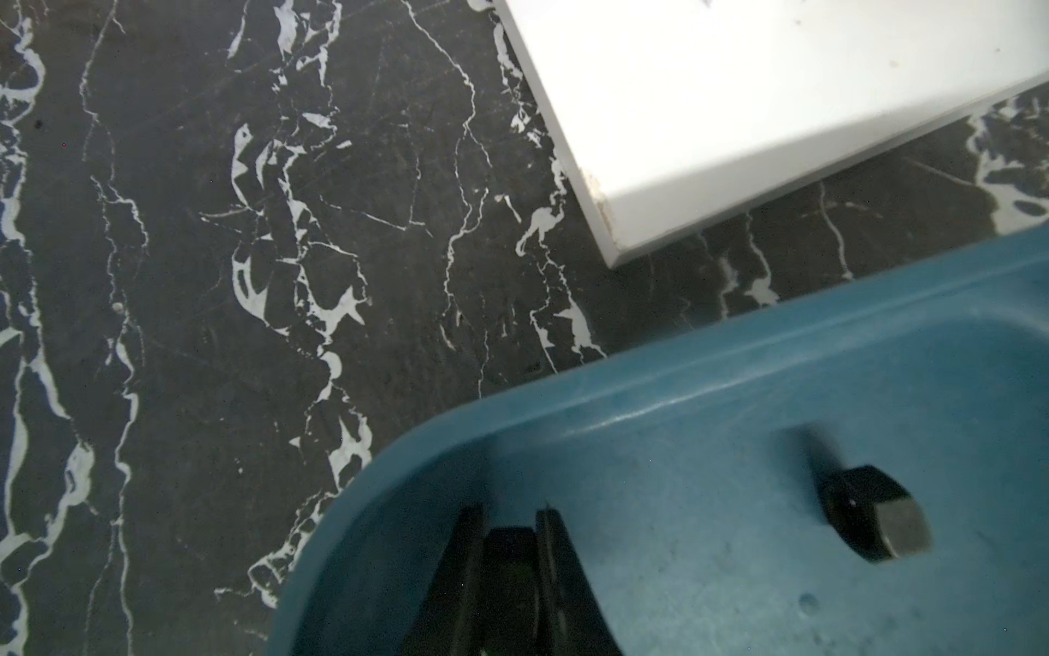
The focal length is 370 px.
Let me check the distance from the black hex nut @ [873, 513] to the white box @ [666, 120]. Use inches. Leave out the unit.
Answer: 4.8
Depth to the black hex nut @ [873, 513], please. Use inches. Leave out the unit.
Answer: 3.8
